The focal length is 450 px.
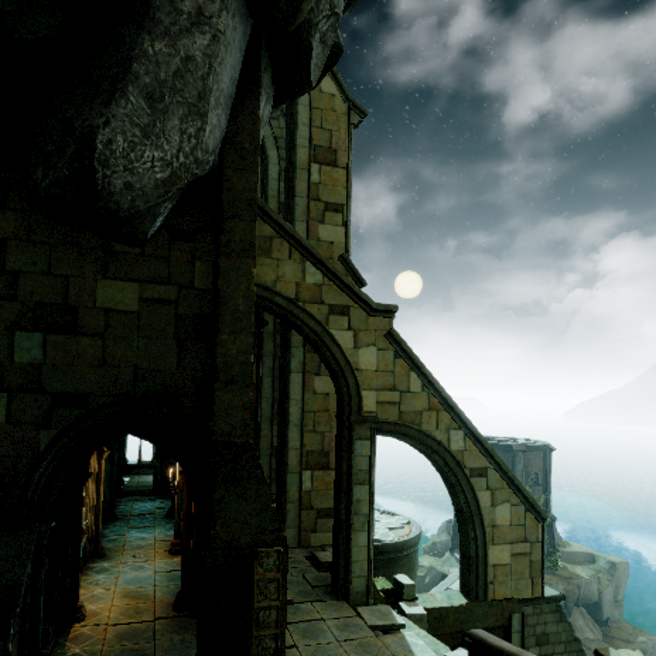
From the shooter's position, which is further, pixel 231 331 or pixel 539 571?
pixel 539 571

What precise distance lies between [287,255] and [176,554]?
9877mm

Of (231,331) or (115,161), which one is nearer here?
(115,161)

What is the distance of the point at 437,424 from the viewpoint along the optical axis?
12.3m

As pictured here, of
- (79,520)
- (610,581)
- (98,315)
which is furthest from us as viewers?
(610,581)

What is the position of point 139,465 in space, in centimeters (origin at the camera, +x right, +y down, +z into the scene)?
(-1124, 821, 2528)

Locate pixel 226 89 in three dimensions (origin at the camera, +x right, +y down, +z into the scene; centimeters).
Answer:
(-145, -332, 666)

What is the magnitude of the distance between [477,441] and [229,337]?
28.8 ft

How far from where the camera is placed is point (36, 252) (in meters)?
5.84

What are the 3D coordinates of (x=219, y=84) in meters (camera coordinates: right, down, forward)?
(-1.49, -3.27, 6.41)

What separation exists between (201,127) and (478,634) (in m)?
9.08

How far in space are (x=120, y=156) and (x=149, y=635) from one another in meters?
9.21

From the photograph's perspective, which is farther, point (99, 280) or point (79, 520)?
point (79, 520)

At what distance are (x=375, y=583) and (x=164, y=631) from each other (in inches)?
236

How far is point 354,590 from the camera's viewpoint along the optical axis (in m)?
10.7

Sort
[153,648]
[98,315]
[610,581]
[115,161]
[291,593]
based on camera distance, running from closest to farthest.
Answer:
[115,161], [98,315], [153,648], [291,593], [610,581]

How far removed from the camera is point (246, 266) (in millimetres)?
6758

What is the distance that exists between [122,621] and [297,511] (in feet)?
21.9

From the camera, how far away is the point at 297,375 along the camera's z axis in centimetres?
1535

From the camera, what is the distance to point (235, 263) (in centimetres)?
670

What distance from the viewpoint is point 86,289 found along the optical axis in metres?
6.00

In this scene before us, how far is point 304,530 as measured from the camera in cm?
1478

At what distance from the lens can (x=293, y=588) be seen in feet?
36.5
